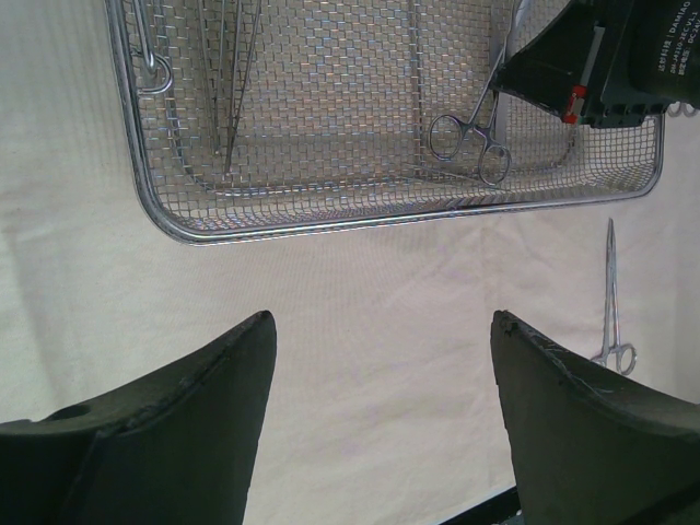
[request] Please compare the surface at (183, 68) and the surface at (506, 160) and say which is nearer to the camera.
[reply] the surface at (183, 68)
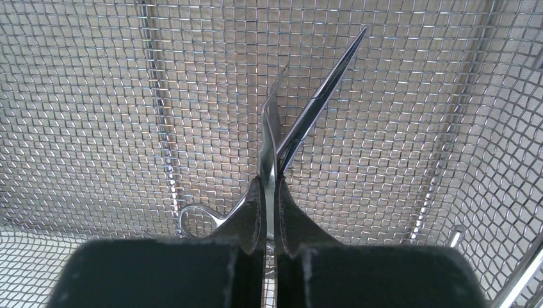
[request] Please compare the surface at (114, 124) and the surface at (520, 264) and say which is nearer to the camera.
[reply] the surface at (520, 264)
